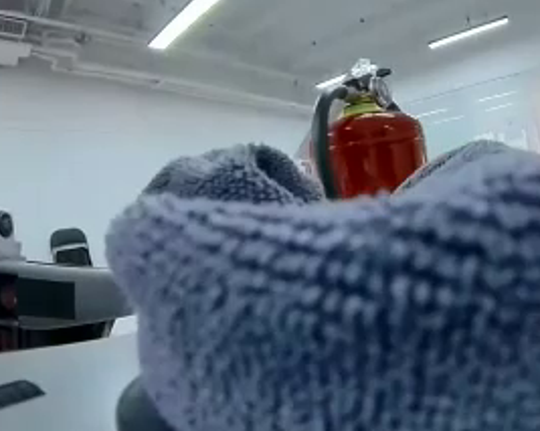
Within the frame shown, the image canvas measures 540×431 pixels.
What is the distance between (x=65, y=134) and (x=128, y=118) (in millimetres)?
874

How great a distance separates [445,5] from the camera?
3.466 meters

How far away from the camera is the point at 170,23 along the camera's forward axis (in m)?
2.679

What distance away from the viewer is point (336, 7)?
3.886m

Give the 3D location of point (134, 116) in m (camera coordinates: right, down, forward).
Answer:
(-1.959, -1.321, 4.140)

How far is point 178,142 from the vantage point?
4.601 metres

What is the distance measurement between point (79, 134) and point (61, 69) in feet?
2.720

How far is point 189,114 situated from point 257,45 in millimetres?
1760

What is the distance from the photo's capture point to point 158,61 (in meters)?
3.952

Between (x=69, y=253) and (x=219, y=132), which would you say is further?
(x=219, y=132)

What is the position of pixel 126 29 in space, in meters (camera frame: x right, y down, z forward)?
(-2.101, -2.431, 3.666)

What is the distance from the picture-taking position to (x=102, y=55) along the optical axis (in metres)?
3.414

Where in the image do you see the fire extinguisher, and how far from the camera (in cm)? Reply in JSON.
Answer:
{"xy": [367, 140], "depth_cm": 26.5}

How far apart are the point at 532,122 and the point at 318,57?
4090 millimetres

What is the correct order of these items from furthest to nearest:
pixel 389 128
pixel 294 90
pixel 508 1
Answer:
pixel 294 90 > pixel 508 1 > pixel 389 128

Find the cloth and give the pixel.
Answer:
(393, 314)

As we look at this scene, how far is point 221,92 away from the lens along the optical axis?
185.05 inches

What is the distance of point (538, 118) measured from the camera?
11.561 feet
